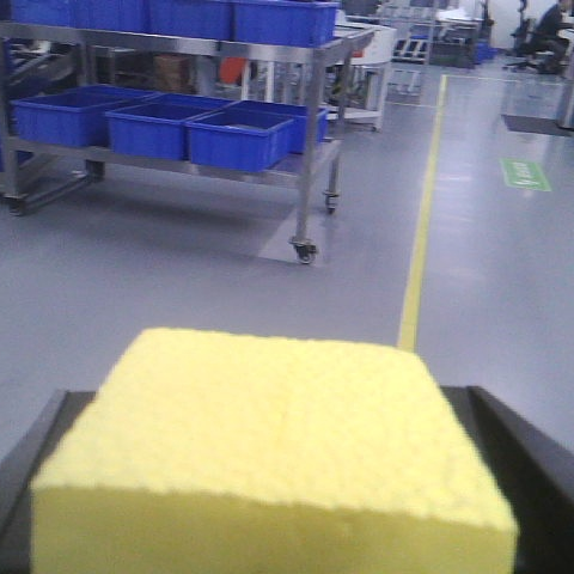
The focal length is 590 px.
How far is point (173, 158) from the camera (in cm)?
249.7
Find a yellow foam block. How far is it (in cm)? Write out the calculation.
Location: (280, 443)
Endpoints: (55, 450), (477, 450)
Span in the image = 477 − 55 = 422 px
Real span ≈ 5.9 cm
Depth = focal length × real span ÷ span in the image = 590 × 5.9 ÷ 422 = 8.2 cm
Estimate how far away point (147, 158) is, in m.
2.53
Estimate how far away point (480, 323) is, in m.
2.11
